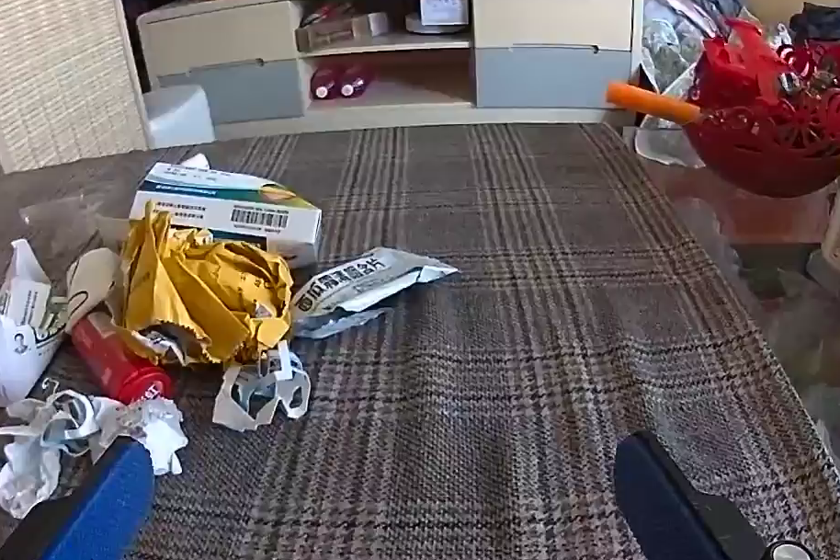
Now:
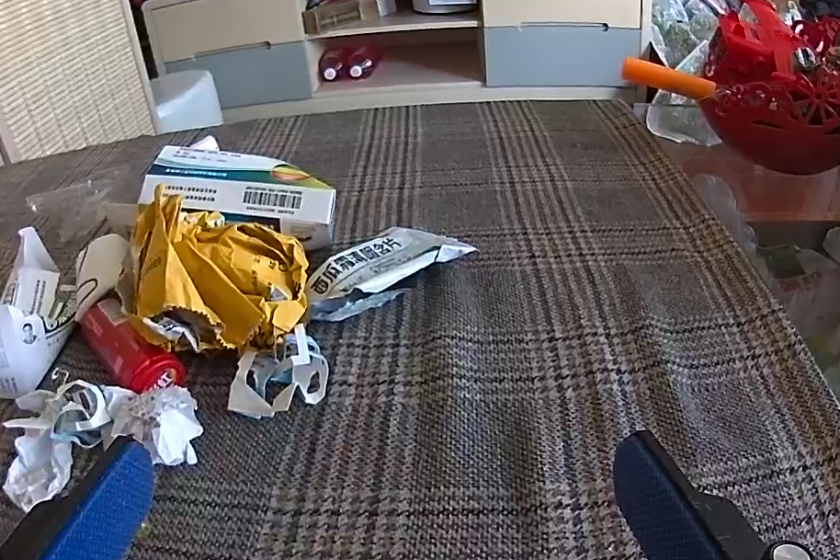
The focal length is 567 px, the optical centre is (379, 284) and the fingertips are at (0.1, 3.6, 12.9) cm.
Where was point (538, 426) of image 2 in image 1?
[513, 442]
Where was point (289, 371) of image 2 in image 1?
[272, 385]
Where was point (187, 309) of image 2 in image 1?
[174, 323]
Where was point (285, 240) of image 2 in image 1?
[271, 258]
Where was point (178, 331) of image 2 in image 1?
[166, 345]
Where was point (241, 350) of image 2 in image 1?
[226, 365]
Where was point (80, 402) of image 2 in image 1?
[69, 411]
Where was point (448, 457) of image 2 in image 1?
[424, 472]
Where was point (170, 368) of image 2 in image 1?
[157, 380]
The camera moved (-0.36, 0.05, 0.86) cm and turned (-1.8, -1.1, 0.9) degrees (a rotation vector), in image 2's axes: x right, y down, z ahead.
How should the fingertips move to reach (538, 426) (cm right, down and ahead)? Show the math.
In image 1: (513, 442)
Lens distortion: too large to triangulate
Estimated depth ~ 25.3 cm
Right of the camera ~ 7.5 cm
Down from the camera ~ 6.7 cm
From the fingertips = (right, down, depth) - fingertips = (7.5, 6.7, 25.3) - (0.1, 3.6, 12.9) = (7.4, 3.1, 12.4) cm
Would the fingertips close on that exact spot? no
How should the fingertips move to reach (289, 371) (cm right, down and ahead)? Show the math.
In image 1: (272, 385)
Lens distortion: small
Corrected for the turn = (272, 385) rotated by (1.8, 1.1, -0.9) degrees = (285, 368)
Parallax in x = 285 - 289 = -4 px, too small to triangulate
Estimated depth ~ 26.7 cm
Right of the camera = (x - centre x) * depth / focal length = (289 - 379) * 26.7 / 567 = -4.2 cm
Down from the camera = (y - centre y) * depth / focal length = (371 - 284) * 26.7 / 567 = 4.1 cm
From the fingertips = (right, down, depth) - fingertips = (-4.2, 4.1, 26.7) - (0.1, 3.6, 12.9) = (-4.3, 0.5, 13.8) cm
Would the fingertips close on that exact spot? no
